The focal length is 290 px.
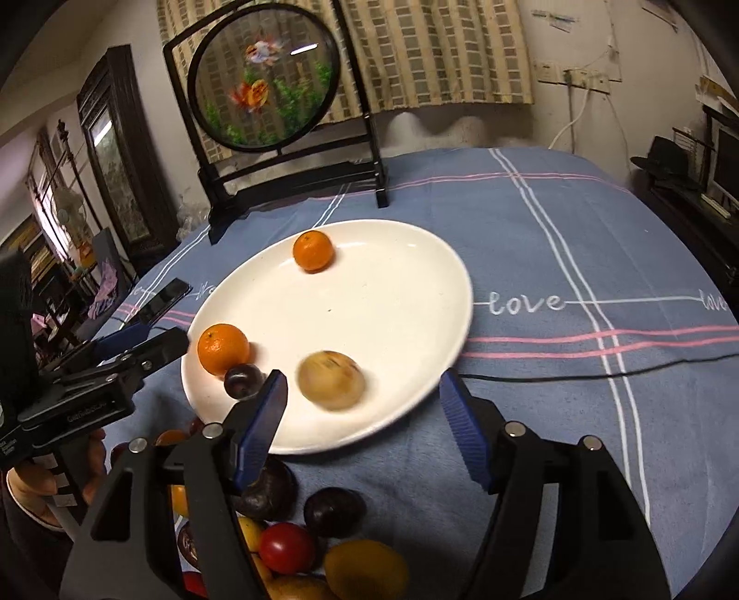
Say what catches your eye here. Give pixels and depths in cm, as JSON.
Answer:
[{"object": "tan fruit", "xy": [330, 379], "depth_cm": 16.6}]

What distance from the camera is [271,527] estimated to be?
4.27 inches

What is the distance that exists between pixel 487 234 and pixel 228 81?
1.637ft

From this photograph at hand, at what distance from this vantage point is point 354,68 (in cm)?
33.3

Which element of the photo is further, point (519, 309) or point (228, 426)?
point (519, 309)

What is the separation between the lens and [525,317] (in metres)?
0.20

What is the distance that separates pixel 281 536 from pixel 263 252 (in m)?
0.28

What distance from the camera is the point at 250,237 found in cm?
43.7

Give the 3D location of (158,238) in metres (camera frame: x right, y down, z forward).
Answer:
(-1.165, -0.352, 1.256)

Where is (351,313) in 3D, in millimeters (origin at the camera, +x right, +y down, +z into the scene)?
(-13, 10, 246)

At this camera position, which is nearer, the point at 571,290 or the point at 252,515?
the point at 252,515

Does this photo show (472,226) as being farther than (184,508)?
Yes

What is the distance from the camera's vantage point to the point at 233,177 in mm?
481

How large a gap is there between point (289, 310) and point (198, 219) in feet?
4.67

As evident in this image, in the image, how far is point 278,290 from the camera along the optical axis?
0.30 m

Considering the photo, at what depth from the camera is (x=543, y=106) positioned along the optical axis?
706 mm

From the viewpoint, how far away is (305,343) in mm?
232

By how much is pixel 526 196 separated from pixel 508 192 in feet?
0.09
